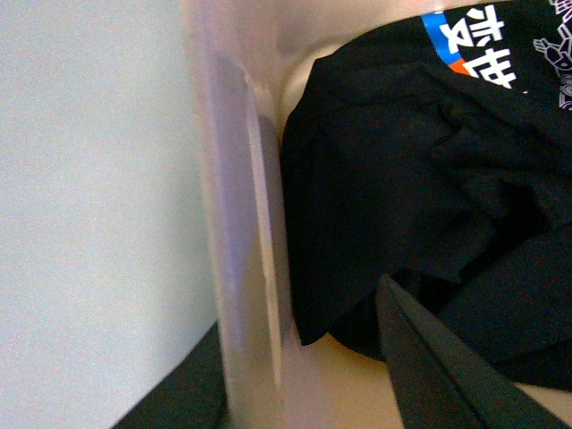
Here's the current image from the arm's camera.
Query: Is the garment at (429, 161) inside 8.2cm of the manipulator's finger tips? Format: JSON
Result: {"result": false}
